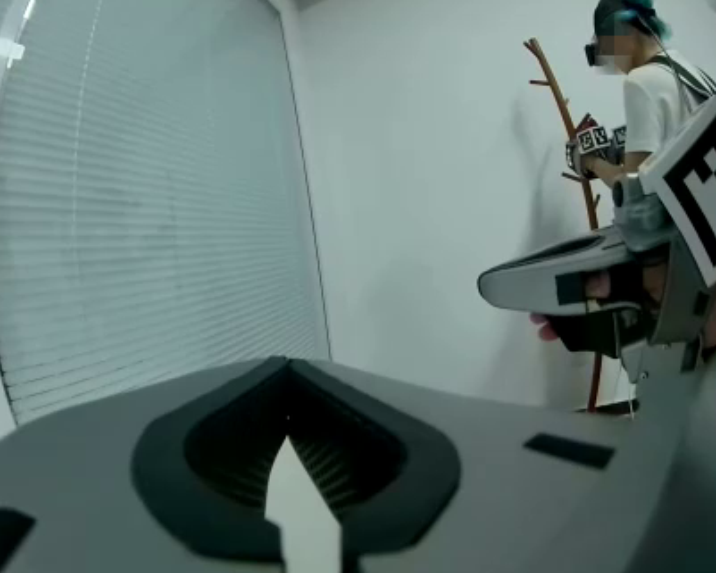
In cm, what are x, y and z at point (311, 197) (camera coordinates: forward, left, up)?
(107.1, 18.6, 37.2)

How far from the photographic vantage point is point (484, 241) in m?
1.091

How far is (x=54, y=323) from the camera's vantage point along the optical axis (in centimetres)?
25.0

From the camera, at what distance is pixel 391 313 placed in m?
1.182

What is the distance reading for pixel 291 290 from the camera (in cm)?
92.1

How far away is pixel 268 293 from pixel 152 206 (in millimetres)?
441

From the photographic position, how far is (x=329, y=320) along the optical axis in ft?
3.767

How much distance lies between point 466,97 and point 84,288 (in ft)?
4.807

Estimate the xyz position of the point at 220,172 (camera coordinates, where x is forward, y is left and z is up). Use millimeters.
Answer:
(597, 354, 297)

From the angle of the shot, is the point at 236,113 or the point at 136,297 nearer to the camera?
the point at 136,297

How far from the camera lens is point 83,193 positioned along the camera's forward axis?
0.910ft

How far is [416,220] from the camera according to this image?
1126 millimetres

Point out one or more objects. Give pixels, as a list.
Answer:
- coat stand (550, 81)
- person (638, 93)

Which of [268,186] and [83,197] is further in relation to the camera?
[268,186]

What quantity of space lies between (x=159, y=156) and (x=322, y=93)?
1035mm

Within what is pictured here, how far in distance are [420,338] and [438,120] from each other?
0.937 metres

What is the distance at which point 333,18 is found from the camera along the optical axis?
3.548 feet

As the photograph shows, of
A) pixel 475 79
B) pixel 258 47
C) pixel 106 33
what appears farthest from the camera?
pixel 475 79
